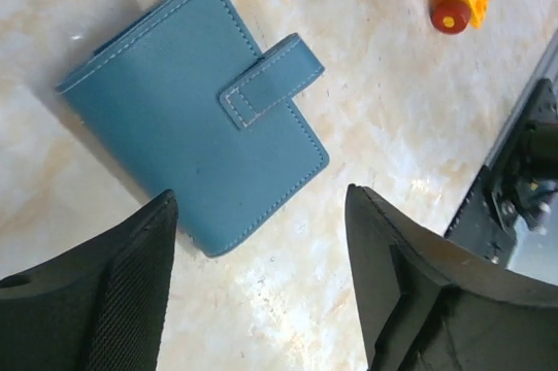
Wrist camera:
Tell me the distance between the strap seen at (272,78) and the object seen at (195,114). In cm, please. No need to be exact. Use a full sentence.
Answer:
As the crow flies, the strap seen at (272,78) to the object seen at (195,114) is 4cm.
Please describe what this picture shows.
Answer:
The picture shows a blue, wallet-like case with a strap lying on a pale, mottled surface, with two dark gripper fingers in the foreground and other objects partly visible at the top right and right edges.
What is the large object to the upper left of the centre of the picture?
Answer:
It is a blue, wallet-like case with stitched edges.
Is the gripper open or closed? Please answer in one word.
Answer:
Open
